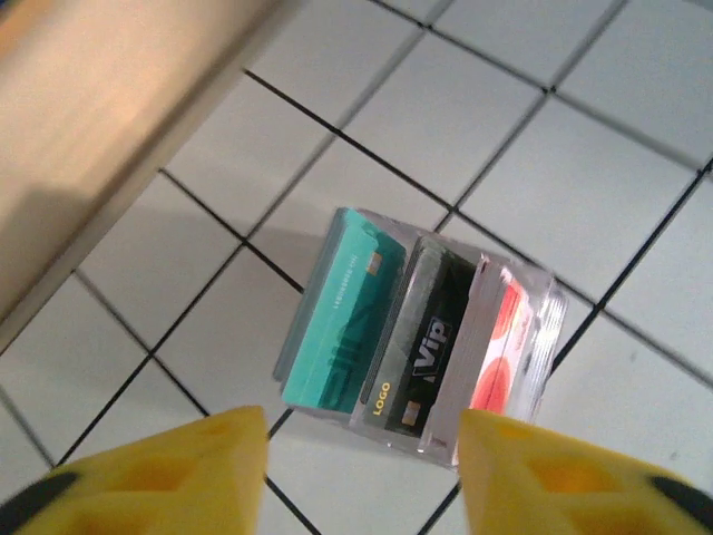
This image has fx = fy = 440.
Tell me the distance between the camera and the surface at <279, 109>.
324 mm

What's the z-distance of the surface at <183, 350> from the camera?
295 mm

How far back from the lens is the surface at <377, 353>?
207 mm

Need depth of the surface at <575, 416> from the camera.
234 mm

